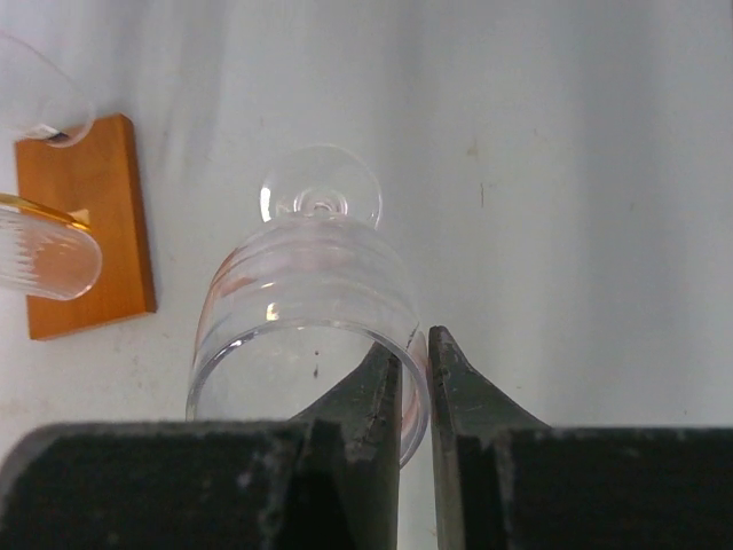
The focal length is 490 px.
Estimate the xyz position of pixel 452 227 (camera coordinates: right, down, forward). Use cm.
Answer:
(8.4, -4.6, 46.8)

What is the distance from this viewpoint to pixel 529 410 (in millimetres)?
427

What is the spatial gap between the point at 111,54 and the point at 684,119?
0.608 meters

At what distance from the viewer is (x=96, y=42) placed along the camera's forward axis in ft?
1.902

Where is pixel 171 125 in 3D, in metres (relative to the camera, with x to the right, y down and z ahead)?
(-0.205, -0.158, 0.543)

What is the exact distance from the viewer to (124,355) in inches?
19.95

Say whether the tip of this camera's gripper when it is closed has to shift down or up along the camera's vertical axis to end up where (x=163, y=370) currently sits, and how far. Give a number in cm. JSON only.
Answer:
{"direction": "down", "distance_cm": 7.4}

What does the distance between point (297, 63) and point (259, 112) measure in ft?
0.218

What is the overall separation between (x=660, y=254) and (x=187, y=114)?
1.629ft

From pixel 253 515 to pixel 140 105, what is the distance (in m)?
0.605

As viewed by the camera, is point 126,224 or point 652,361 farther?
point 126,224

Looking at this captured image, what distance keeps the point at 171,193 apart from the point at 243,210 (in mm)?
81

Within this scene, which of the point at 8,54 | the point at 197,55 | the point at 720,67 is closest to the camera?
the point at 8,54

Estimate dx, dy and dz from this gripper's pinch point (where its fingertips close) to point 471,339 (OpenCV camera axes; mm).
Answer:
(82, 41, 298)

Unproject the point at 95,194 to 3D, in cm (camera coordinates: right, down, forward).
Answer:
(-26.9, -8.1, 52.0)

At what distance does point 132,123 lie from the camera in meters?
0.549

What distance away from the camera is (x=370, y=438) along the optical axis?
0.069 m

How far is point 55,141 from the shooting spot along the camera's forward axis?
15.14 inches

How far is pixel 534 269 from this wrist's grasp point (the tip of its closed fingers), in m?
0.331

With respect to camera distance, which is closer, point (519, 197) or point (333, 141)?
point (519, 197)

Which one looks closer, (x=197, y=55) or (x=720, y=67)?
(x=720, y=67)

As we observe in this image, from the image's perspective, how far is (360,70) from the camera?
1.689 feet

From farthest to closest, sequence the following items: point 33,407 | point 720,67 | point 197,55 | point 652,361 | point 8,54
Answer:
point 197,55
point 33,407
point 720,67
point 652,361
point 8,54

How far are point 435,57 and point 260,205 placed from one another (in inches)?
9.22

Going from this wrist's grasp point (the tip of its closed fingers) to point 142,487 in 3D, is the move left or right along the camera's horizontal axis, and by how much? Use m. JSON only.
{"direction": "left", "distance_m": 0.029}

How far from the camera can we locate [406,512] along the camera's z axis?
43.2 cm

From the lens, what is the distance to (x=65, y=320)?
1.649 feet
